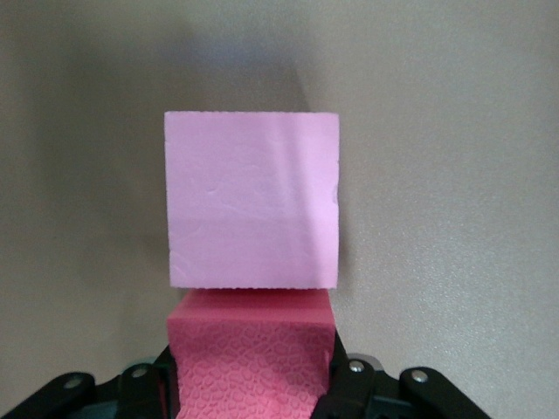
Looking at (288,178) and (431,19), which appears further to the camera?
(431,19)

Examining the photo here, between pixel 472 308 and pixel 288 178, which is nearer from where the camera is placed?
pixel 288 178

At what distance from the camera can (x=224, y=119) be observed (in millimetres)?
117

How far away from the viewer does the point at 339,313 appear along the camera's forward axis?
17.7 centimetres

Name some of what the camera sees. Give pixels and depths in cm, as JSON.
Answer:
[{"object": "red cube", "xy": [251, 353], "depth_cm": 12.0}, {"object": "pink cube", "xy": [252, 209], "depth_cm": 11.8}]

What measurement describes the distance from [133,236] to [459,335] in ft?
0.594

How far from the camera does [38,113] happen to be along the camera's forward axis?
190mm

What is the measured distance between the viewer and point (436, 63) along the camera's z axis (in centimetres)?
15.8

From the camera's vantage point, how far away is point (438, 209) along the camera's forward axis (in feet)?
0.541

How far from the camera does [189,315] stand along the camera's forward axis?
11.8cm

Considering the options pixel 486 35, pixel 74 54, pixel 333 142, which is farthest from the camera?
pixel 74 54

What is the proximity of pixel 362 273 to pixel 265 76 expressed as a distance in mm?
112

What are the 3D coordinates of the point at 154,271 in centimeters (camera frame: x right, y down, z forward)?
(-7.2, 3.4, 18.9)

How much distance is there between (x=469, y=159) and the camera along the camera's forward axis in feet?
0.526

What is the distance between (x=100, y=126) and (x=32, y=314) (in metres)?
0.123

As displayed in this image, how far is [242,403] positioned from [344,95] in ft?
0.465

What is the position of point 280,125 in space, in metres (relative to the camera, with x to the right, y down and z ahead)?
(0.000, -0.029, 0.116)

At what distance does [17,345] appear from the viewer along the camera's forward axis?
8.19 inches
